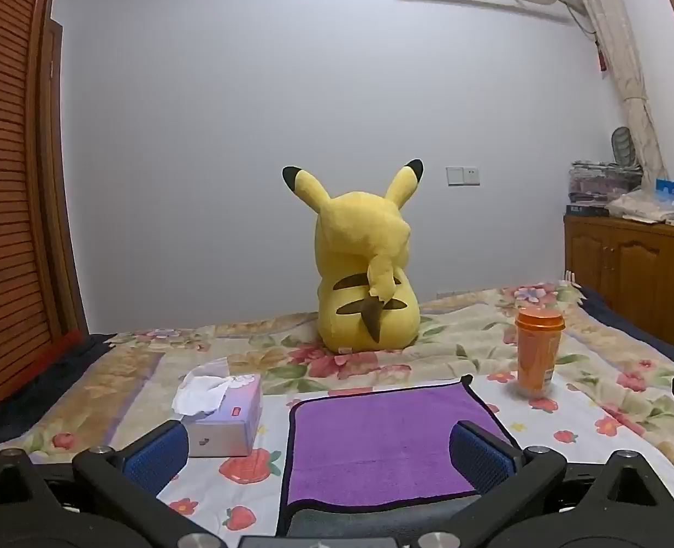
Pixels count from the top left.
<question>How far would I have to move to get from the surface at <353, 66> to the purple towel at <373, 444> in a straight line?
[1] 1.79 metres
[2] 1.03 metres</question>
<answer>1</answer>
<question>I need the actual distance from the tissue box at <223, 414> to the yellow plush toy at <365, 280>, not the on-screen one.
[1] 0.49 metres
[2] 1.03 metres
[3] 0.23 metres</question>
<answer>1</answer>
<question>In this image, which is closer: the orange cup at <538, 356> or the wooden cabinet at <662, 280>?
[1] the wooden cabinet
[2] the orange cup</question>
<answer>2</answer>
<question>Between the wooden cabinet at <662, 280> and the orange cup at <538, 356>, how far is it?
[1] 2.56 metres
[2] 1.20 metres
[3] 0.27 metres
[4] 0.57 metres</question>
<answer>2</answer>
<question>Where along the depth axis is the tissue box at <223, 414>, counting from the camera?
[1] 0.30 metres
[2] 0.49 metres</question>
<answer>2</answer>
